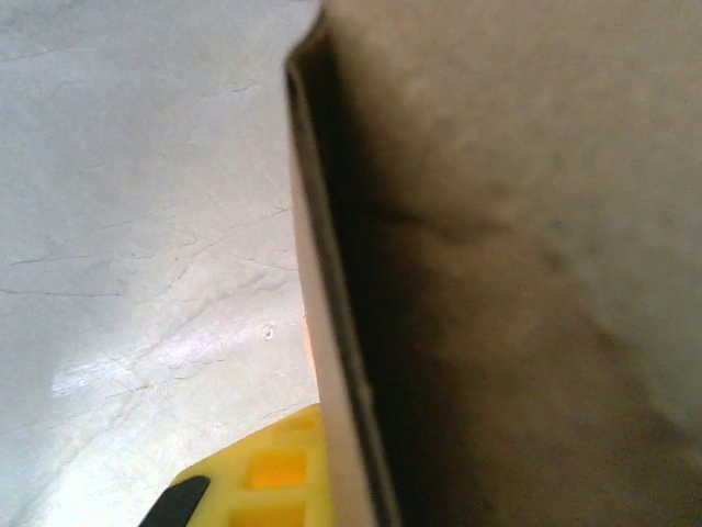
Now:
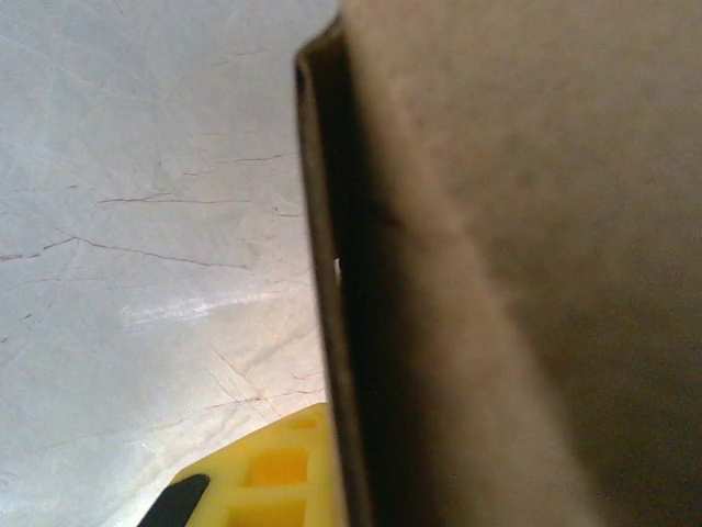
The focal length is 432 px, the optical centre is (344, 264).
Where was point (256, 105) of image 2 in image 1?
[107, 194]
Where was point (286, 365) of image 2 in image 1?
[163, 359]
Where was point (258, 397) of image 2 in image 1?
[145, 386]
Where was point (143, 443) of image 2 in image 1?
[62, 429]
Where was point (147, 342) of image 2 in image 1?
[55, 353]
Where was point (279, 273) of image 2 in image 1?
[144, 296]
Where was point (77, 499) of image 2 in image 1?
[15, 479]
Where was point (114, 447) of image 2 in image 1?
[40, 434]
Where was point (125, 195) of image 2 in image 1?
[27, 259]
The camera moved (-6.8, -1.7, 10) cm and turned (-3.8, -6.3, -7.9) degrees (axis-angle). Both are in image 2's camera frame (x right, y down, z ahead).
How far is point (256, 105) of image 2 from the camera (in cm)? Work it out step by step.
Match in image 1: (107, 194)
Lens distortion: small
With the camera's turn undone = (107, 194) rotated by (3.8, 6.3, 7.9) degrees = (175, 141)
Shift in x = 175 - 256 = -81 px
Pixels from centre = 175 - 344 = -169 px
Depth = (focal length * move right - pixels from centre * move ahead) / shift = (432 * (-6.8) - (-169) * 10) / (-81) = (-2937.6 - (-1690)) / (-81) = -1247.6 / (-81) = 15.4 cm
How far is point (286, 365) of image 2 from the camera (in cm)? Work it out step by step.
Match in image 1: (163, 359)
Lens distortion: small
With the camera's turn undone = (163, 359) rotated by (3.8, 6.3, 7.9) degrees = (209, 305)
Shift in x = 209 - 286 = -77 px
Pixels from centre = 209 - 344 = -135 px
Depth = (focal length * move right - pixels from centre * move ahead) / shift = (432 * (-6.8) - (-135) * 10) / (-77) = (-2937.6 - (-1350)) / (-77) = -1587.6 / (-77) = 20.6 cm
